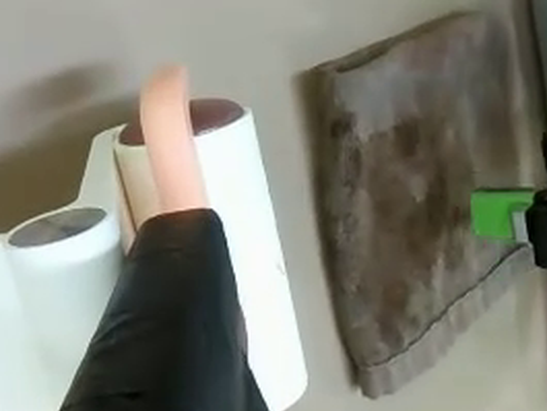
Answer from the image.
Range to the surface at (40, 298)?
Close to 152 mm.
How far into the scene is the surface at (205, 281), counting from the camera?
It's about 143 mm away.
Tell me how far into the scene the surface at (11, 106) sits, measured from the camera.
Its depth is about 232 mm.
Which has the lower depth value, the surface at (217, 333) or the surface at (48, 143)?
The surface at (217, 333) is nearer.
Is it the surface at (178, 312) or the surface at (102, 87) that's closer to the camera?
It looks like the surface at (178, 312) is nearer.
